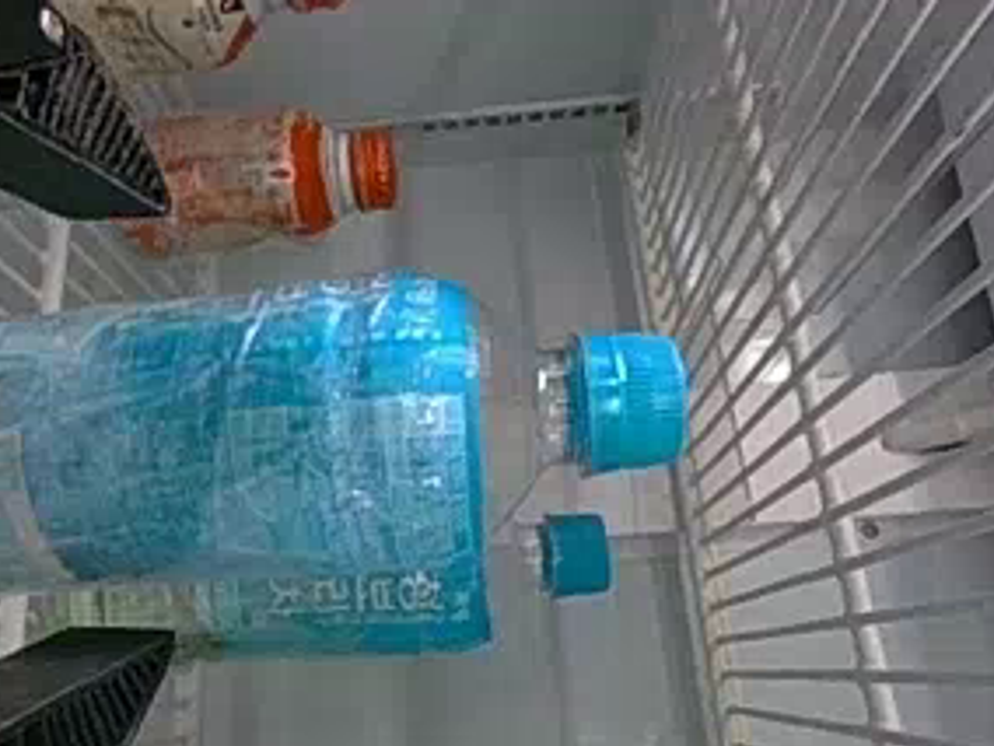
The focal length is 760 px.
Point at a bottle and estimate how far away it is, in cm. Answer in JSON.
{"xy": [267, 176], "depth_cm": 33.5}
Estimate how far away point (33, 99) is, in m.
0.129
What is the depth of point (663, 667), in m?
0.416
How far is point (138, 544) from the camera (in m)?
0.150
